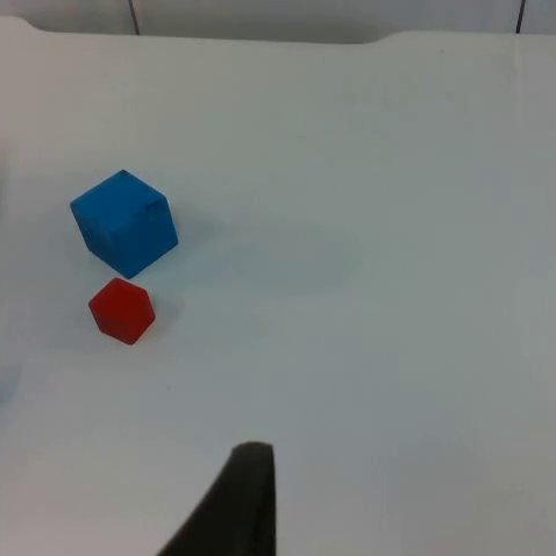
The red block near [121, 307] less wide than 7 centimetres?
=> yes
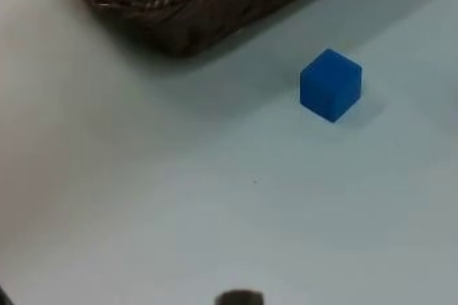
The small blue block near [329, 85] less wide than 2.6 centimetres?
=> no
